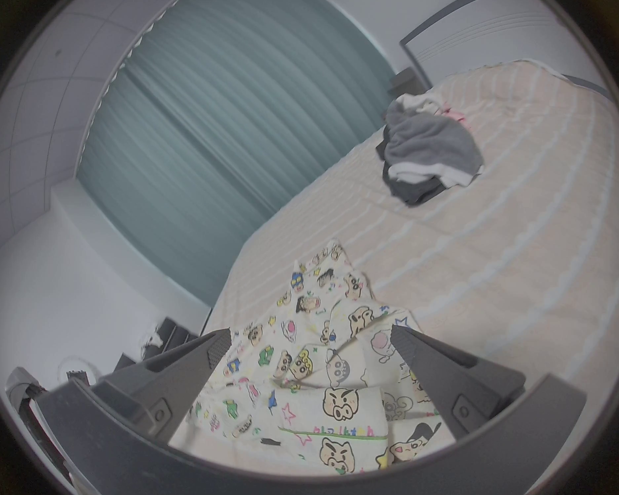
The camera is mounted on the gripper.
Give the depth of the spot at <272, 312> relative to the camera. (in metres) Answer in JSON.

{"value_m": 0.398}

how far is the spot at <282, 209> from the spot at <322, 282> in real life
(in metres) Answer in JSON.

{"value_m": 1.016}

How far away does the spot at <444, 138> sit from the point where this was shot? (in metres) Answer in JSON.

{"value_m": 0.253}

